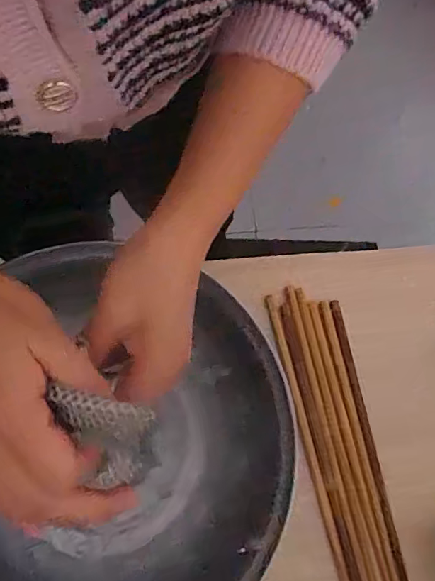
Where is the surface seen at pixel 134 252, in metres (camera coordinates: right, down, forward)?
(-0.044, -0.020, 0.254)

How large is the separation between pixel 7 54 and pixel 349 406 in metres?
0.345

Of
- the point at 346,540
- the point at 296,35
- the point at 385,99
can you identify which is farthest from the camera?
the point at 385,99

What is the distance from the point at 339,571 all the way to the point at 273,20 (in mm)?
374

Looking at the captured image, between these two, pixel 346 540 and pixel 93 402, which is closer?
pixel 93 402

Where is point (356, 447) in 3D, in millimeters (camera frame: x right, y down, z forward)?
(108, 123, 396)

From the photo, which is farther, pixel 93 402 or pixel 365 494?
pixel 365 494

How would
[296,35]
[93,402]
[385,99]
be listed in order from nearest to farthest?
[93,402] < [296,35] < [385,99]

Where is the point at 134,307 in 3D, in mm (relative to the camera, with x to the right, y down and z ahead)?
(-44, 9, 253)

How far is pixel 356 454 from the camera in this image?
15.52 inches

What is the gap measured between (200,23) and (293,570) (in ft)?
1.225

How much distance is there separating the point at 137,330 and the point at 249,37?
165 millimetres

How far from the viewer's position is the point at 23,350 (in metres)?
0.208

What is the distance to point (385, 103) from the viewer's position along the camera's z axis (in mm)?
1769

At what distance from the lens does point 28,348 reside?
0.209 meters

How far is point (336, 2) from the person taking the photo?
0.244m

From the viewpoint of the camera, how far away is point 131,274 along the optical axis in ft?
0.831

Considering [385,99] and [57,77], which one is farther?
[385,99]

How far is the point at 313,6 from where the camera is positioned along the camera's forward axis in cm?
24.2

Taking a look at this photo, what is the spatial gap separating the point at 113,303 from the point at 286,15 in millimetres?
173

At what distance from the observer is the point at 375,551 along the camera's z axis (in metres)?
0.377

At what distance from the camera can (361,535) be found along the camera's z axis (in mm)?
381
